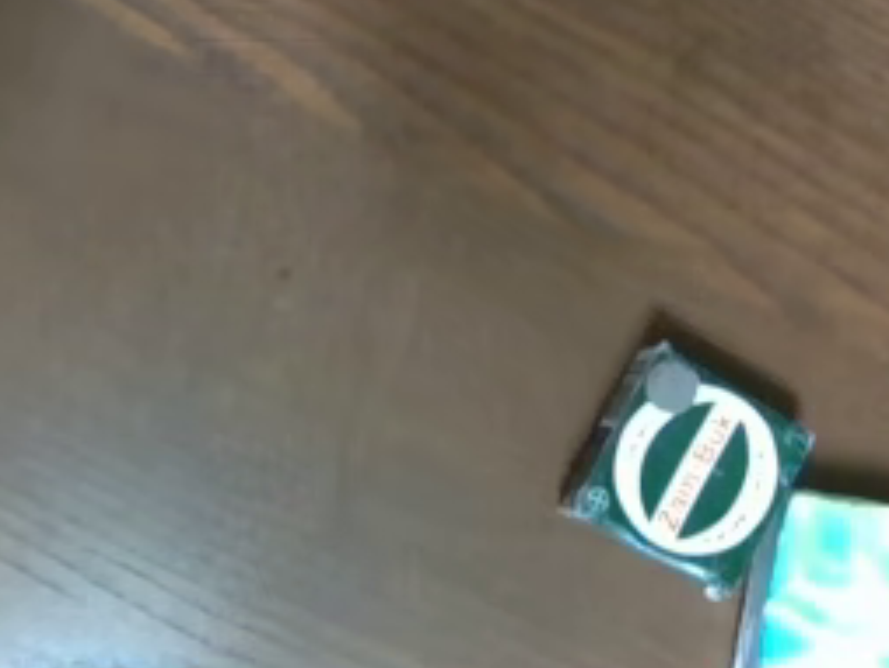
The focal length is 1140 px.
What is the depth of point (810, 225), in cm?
40.9
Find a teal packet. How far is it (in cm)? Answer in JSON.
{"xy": [824, 648], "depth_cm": 37.7}
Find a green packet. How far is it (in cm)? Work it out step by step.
Position in the image: (691, 459)
Edge pixels: (602, 419), (772, 516)
Size in the image = √((772 − 602)² + (516 − 419)²) = 196 px
True size ≈ 6.6 cm
Distance = focal length × true size ÷ size in the image = 1140 × 6.6 ÷ 196 = 38.4 cm
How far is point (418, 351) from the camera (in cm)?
39.1
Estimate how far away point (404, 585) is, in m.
0.39
